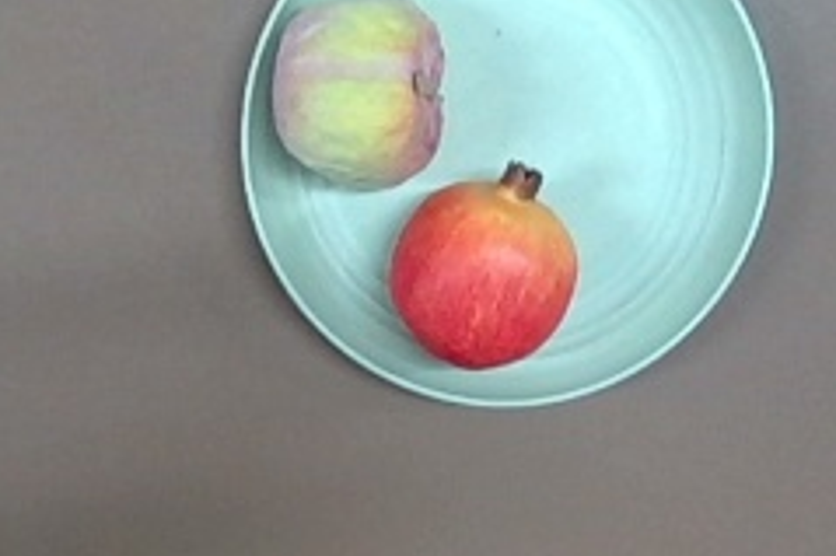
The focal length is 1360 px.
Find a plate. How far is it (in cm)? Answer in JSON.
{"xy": [603, 57], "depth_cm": 58.4}
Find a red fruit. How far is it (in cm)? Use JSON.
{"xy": [487, 257], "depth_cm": 53.4}
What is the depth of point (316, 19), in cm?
52.6
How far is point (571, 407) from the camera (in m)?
0.620
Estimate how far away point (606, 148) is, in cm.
59.2
